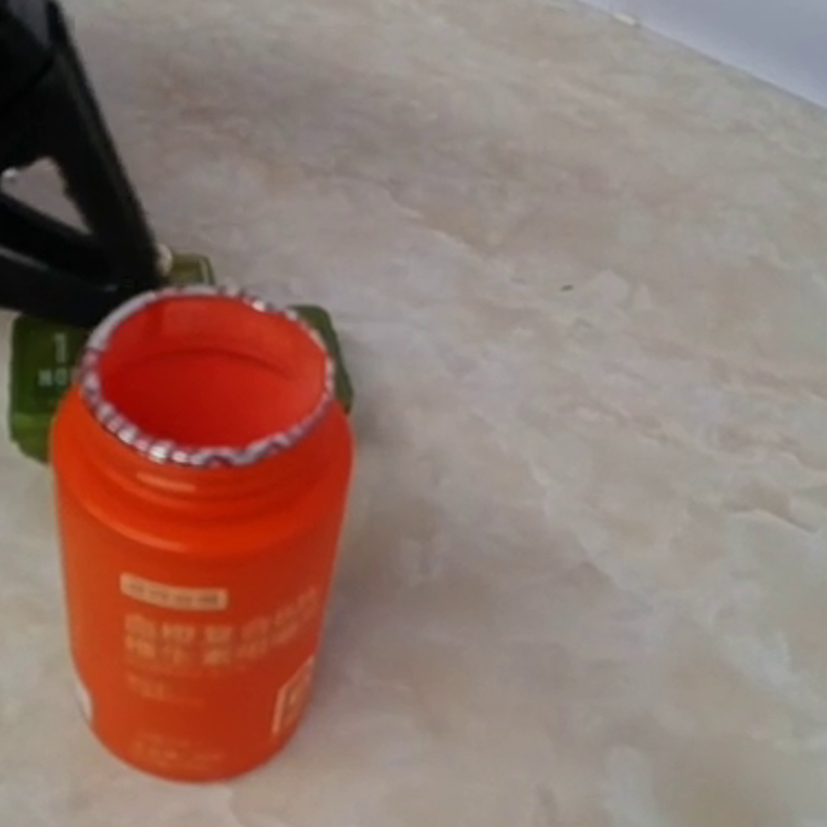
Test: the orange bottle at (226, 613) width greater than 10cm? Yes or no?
no
